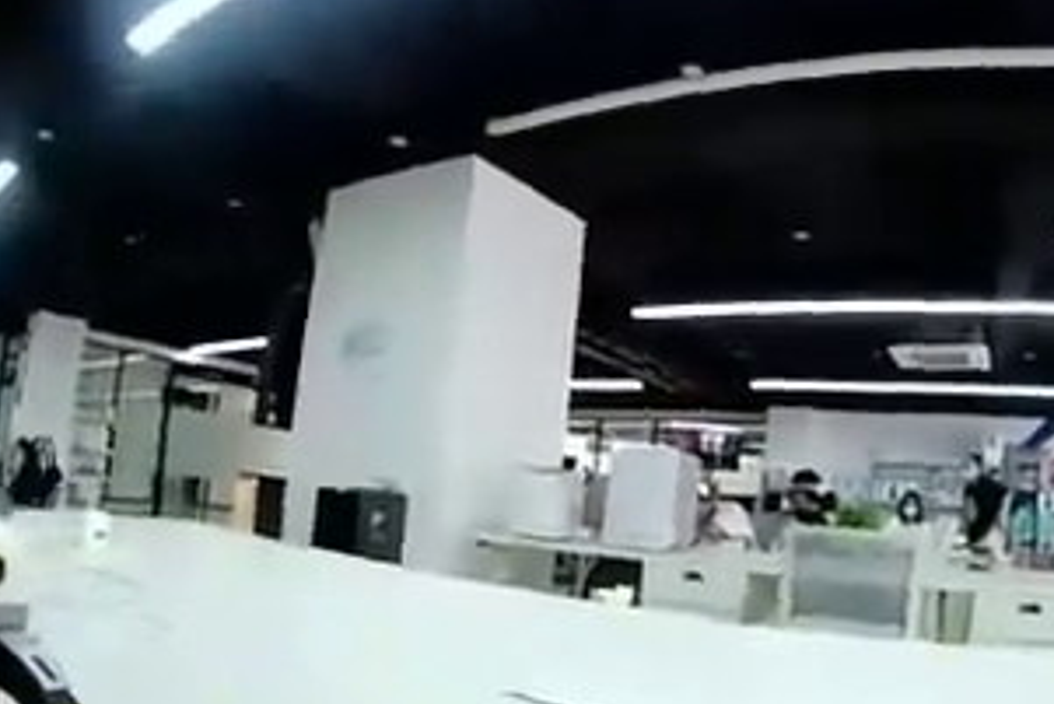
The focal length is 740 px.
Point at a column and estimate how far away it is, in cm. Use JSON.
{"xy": [442, 309], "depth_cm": 337.8}
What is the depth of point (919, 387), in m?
5.45
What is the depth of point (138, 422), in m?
5.32
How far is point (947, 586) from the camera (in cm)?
213.1
